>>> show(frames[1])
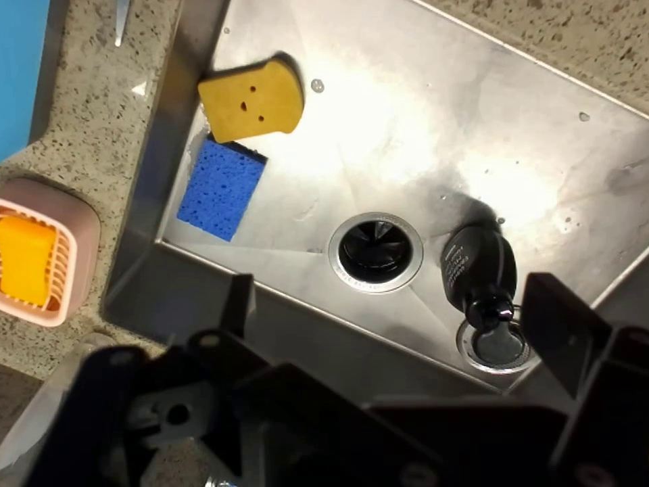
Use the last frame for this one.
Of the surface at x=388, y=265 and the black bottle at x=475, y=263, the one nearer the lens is the black bottle at x=475, y=263.
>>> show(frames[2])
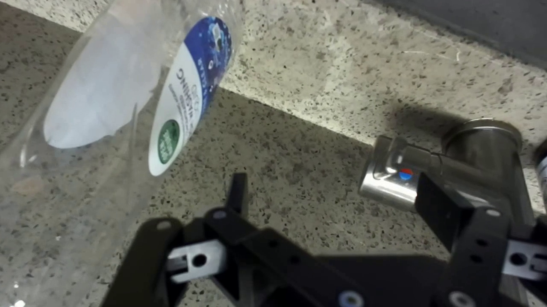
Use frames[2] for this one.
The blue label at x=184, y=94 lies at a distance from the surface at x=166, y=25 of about 1.9 inches.
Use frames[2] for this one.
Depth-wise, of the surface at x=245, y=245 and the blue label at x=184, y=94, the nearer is the surface at x=245, y=245.
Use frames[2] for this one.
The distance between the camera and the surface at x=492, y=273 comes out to 3.2 inches.
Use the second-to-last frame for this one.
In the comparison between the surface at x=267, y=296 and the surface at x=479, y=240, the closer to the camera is the surface at x=479, y=240.
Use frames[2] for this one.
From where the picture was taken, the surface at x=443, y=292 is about 2.8 inches away.
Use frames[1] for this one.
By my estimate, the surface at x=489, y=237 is 21.5 inches from the camera.
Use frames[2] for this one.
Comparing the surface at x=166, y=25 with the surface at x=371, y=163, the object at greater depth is the surface at x=371, y=163.
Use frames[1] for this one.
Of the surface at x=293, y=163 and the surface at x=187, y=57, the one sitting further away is the surface at x=293, y=163.
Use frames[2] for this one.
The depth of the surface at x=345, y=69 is 9.6 inches.
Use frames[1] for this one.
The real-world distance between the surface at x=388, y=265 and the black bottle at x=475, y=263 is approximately 5.6 inches.
